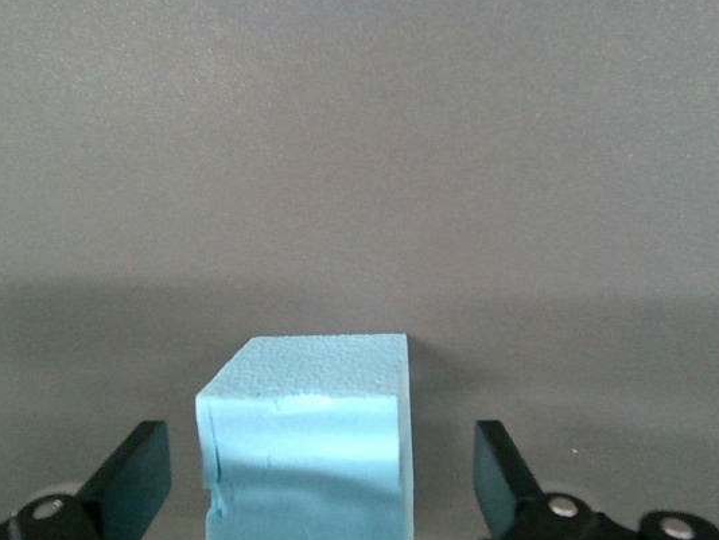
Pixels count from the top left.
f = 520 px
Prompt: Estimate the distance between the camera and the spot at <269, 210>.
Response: 186 mm

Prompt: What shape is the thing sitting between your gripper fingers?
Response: A roughly cut, box-like block

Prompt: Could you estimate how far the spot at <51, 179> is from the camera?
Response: 189 mm

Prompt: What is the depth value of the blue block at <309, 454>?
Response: 133 mm

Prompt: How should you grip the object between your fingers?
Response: Close on its sides gently, since it looks like soft foam that could dent or tear.

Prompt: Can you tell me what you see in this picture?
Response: A light blue, foam-like block sits on a plain grey surface between two black gripper fingers, with its near side partly in shadow.

